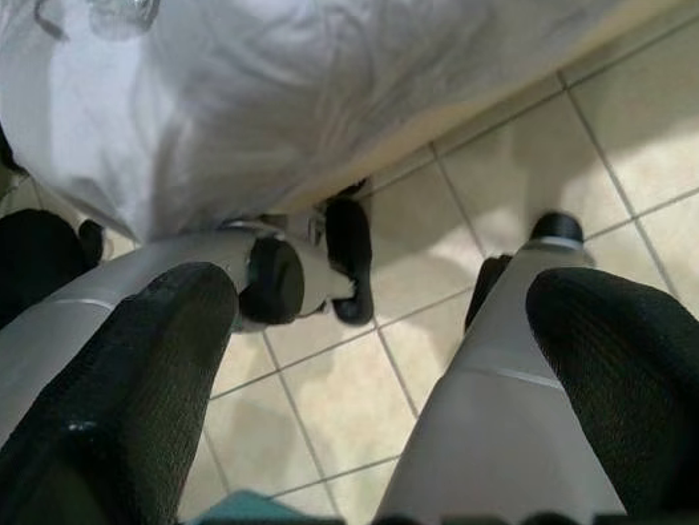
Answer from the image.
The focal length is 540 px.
[request] From where the camera sits, does the spot at pixel x=79, y=156 lie nearer than the spot at pixel x=298, y=512? (Y/N)
[reply] Y.
[request] From where the camera sits, does the spot at pixel x=596, y=57 lie nearer than the spot at pixel x=399, y=250? (Y/N)
[reply] Y.
[request] From where the camera sits, does the spot at pixel x=364, y=141 lie nearer than the spot at pixel x=350, y=444? (Y/N)
[reply] Y.
